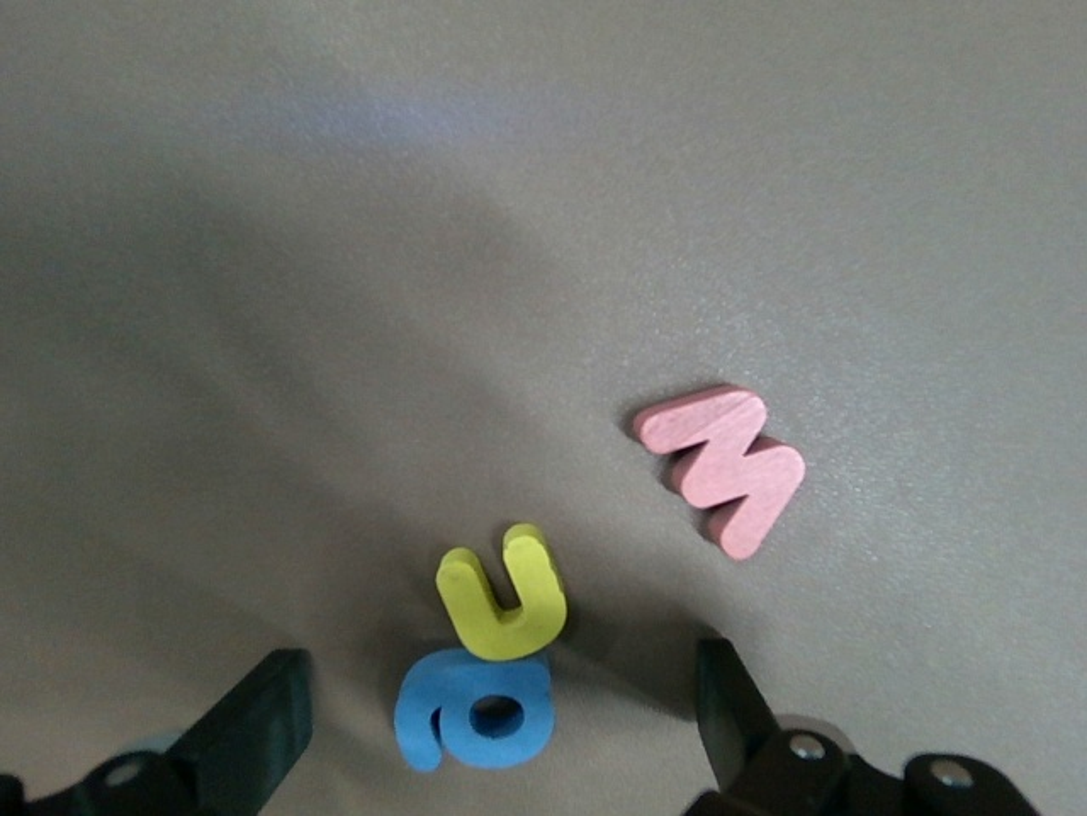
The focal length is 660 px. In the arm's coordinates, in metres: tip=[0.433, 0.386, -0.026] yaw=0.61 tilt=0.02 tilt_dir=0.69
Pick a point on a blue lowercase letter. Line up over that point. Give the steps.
Blue lowercase letter: at (479, 713)
Spot straight below the gripper: (503, 650)
Offset right in the picture ≈ -0.005 m
Offset up in the picture ≈ -0.004 m
Picture right, in the arm's axes = (cos(yaw), sin(yaw)) = (cos(0.61), sin(0.61)) = (0.820, 0.573)
Picture up, in the arm's axes = (-sin(yaw), cos(yaw)) = (-0.573, 0.820)
Move = offset right × picture right + offset up × picture up = -0.005 × (0.820, 0.573) + (-0.004) × (-0.573, 0.820) = (-0.002, -0.006) m
New position = tip + move = (0.433, 0.386) + (-0.002, -0.006) = (0.431, 0.380) m
Distance to move = √((-0.002)² + (-0.006)²) = 0.006 m
Lined up before moving (within 0.02 m)? 0.006 < 0.02, so yes
